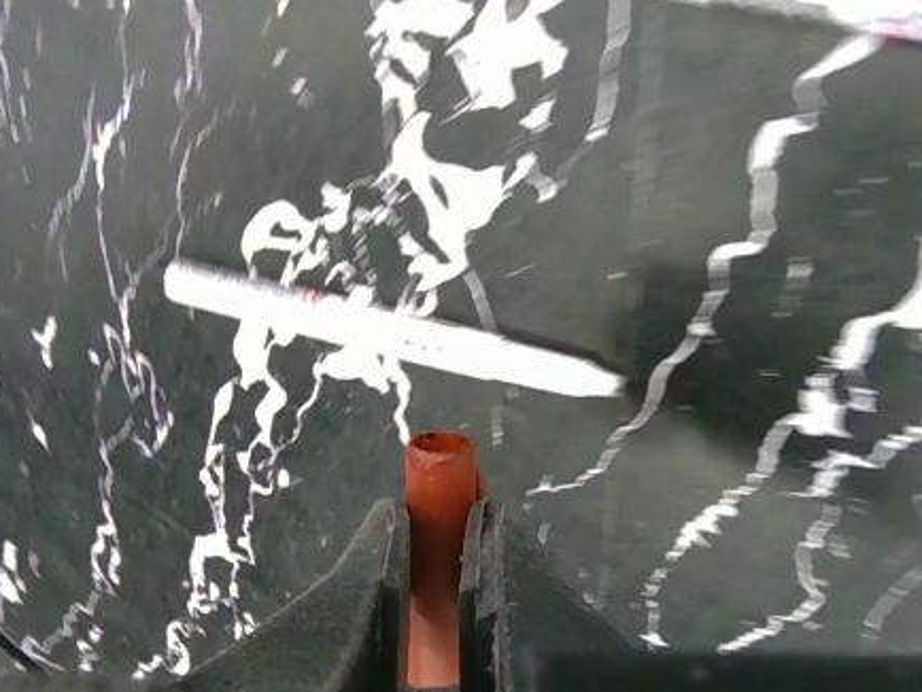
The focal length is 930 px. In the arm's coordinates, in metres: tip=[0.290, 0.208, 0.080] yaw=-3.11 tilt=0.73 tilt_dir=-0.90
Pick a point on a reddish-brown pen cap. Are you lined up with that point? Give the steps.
Reddish-brown pen cap: at (442, 480)
Spot straight below the gripper: (447, 516)
Gap right in the image ≈ 0.000 m
Gap up in the image ≈ 0.007 m
Image right, in the arm's axes = (cos(yaw), sin(yaw)) = (cos(-3.11), sin(-3.11)) = (-1.000, -0.032)
Image up, in the arm's axes = (-sin(yaw), cos(yaw)) = (0.032, -1.000)
Move = gap right × image right + gap up × image up = 0.000 × (-1.000, -0.032) + 0.007 × (0.032, -1.000) = (0.000, -0.007) m
Target = tip + move = (0.290, 0.208) + (0.000, -0.007) = (0.290, 0.201) m
Distance to move = √(0.000² + (-0.007)²) = 0.007 m
Lined up (within 0.02 m)? 0.007 < 0.02, so yes
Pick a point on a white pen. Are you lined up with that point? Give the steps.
White pen: at (455, 349)
Spot straight below the gripper: (447, 516)
Gap right in the image ≈ -0.032 m
Gap up in the image ≈ 0.010 m
Image right, in the arm's axes = (cos(yaw), sin(yaw)) = (cos(-3.11), sin(-3.11)) = (-1.000, -0.032)
Image up, in the arm's axes = (-sin(yaw), cos(yaw)) = (0.032, -1.000)
Move = gap right × image right + gap up × image up = -0.032 × (-1.000, -0.032) + 0.010 × (0.032, -1.000) = (0.032, -0.009) m
Target = tip + move = (0.290, 0.208) + (0.032, -0.009) = (0.322, 0.199) m
Distance to move = √(0.032² + (-0.009)²) = 0.033 m
Lined up (within 0.02 m)? 0.033 ≥ 0.02, so no
